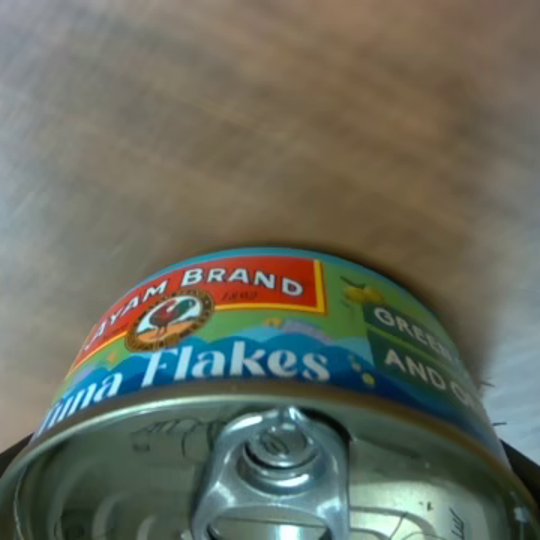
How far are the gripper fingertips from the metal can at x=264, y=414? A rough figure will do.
Roughly 4 cm.
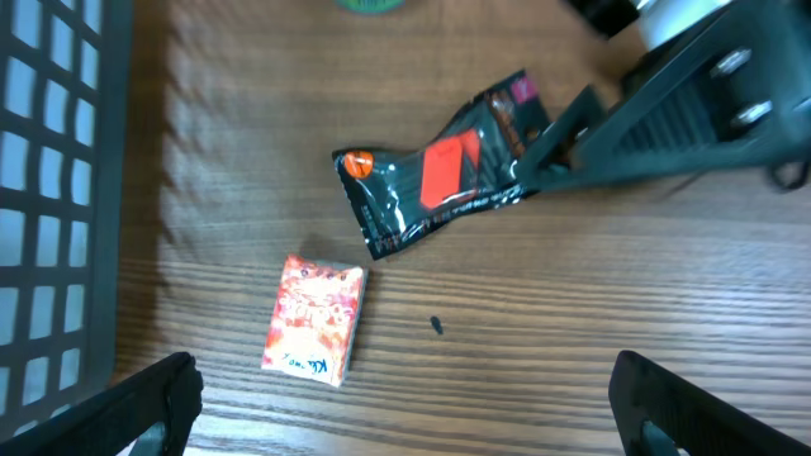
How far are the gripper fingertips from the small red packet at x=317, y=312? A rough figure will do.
Roughly 16 cm.
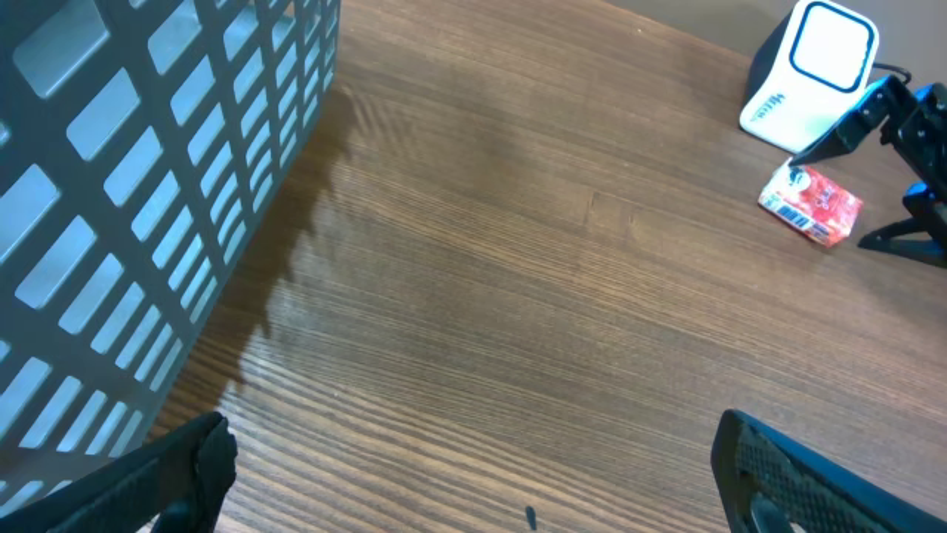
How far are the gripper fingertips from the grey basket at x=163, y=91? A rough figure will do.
Roughly 14 cm.
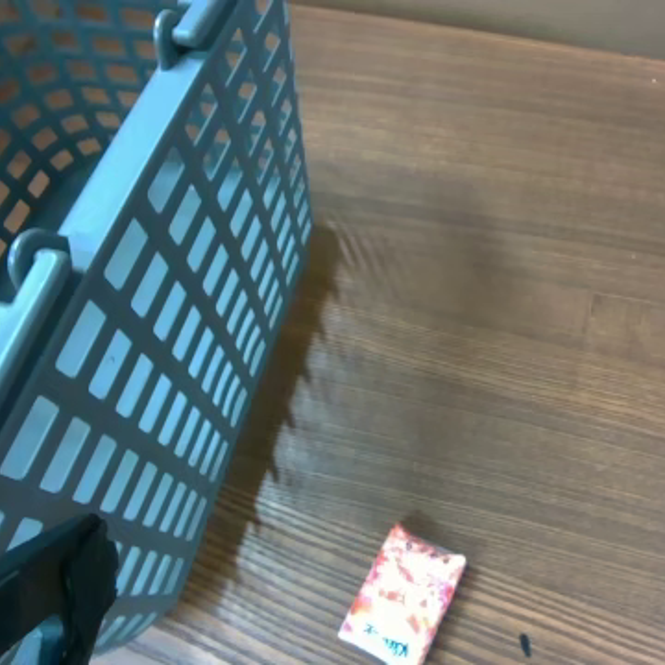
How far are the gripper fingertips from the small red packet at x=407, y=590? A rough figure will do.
Roughly 28 cm.
